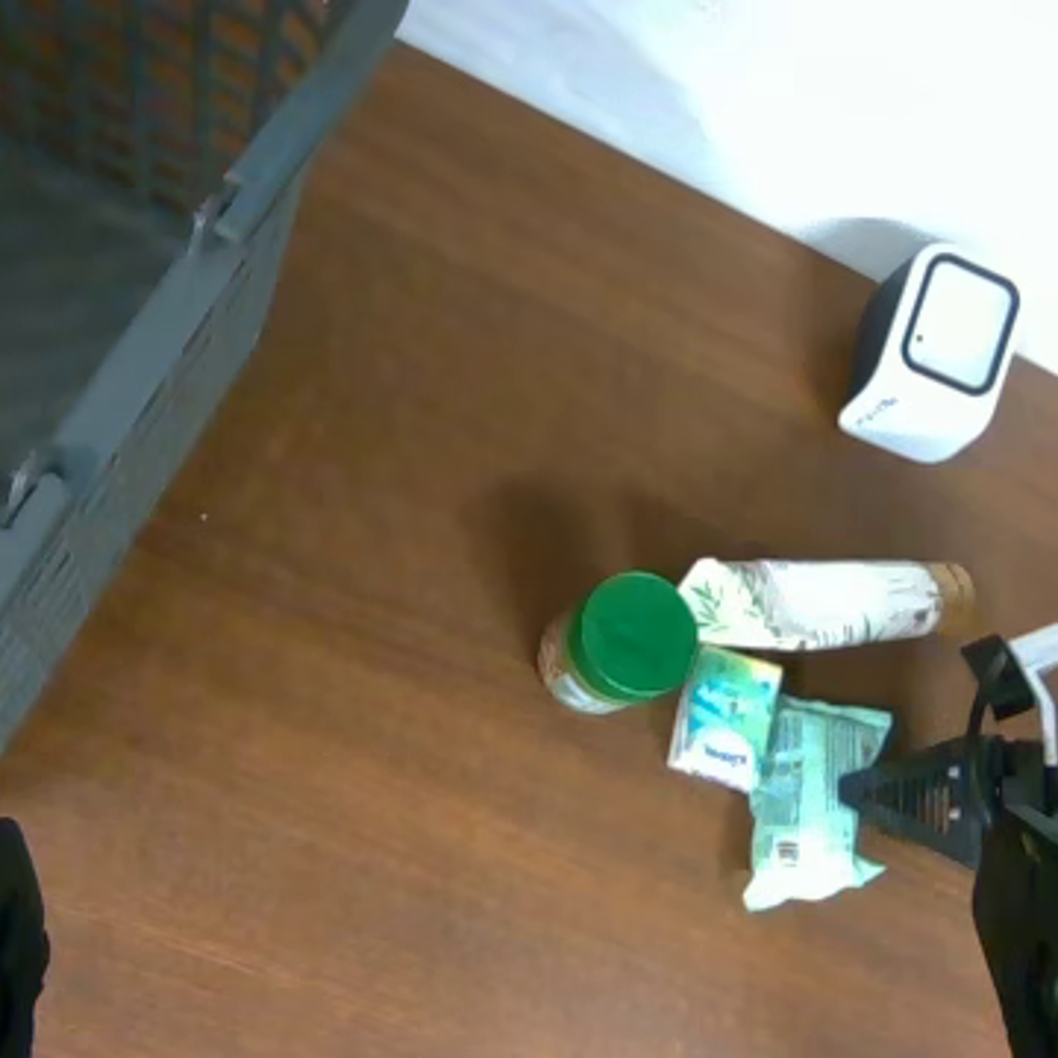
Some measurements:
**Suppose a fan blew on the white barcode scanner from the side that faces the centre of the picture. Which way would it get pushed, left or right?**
right

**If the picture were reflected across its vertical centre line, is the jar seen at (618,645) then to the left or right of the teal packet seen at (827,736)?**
right

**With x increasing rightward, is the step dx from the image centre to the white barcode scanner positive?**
yes

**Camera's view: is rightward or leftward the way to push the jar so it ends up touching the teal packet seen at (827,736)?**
rightward

